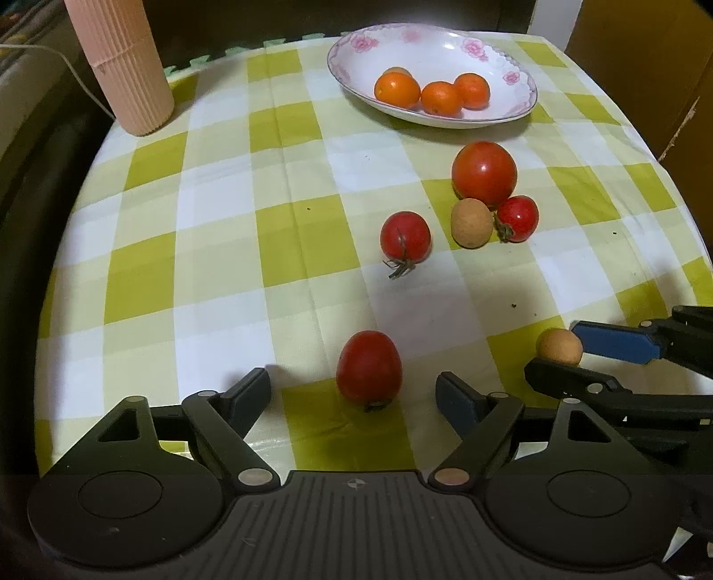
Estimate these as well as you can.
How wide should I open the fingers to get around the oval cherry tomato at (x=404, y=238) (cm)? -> Around 2.8 cm, I'd say.
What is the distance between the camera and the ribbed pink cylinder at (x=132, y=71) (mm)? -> Somewhere near 175 mm.
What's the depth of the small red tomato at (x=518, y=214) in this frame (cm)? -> It's roughly 18.2 cm from the lens.
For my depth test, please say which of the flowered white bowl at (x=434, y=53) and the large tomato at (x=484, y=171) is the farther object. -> I'd go with the flowered white bowl.
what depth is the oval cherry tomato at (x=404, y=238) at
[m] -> 0.175 m, roughly.
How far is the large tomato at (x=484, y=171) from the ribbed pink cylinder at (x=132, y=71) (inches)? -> Roughly 11.0 in in a straight line.
